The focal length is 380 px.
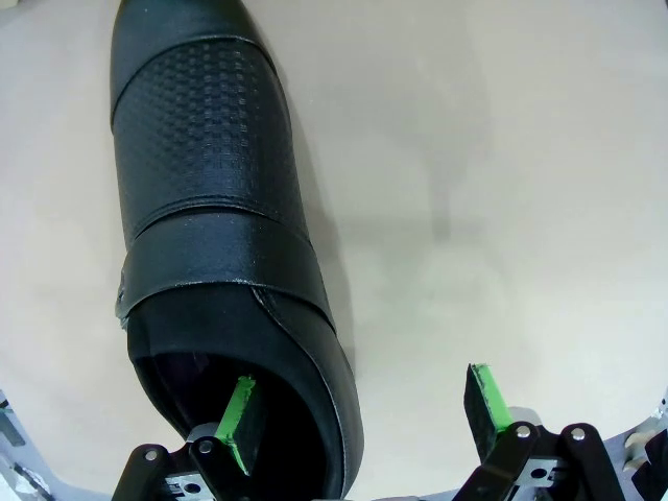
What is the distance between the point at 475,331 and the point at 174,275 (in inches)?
6.56

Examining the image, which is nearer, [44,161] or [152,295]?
[152,295]

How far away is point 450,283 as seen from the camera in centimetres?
19.5

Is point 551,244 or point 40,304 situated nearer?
point 551,244

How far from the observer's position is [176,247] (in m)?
0.101

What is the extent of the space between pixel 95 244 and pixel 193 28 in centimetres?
14.2

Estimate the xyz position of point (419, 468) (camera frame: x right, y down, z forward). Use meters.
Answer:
(0.060, 0.148, 0.235)

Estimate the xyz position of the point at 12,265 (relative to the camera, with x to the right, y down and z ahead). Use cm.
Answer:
(-23.6, 0.5, 20.5)

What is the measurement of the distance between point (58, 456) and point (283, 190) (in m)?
0.361

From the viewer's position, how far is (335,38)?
0.528 feet

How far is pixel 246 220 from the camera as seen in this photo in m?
0.108

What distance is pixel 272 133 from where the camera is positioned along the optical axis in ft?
0.428

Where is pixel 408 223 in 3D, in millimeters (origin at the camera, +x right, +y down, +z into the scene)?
(38, -18, 186)

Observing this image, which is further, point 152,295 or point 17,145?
point 17,145

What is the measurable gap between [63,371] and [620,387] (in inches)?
16.72

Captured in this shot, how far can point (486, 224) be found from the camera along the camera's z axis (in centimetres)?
18.5

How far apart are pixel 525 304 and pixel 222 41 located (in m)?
0.201

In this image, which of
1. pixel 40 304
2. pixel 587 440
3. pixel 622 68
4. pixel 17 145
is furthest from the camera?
pixel 40 304

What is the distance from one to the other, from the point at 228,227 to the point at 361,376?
14.1 centimetres

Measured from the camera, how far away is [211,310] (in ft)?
0.313

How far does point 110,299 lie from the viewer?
0.207 metres

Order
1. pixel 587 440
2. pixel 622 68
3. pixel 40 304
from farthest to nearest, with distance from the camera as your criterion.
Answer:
pixel 40 304 > pixel 622 68 > pixel 587 440

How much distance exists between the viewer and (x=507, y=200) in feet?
0.593
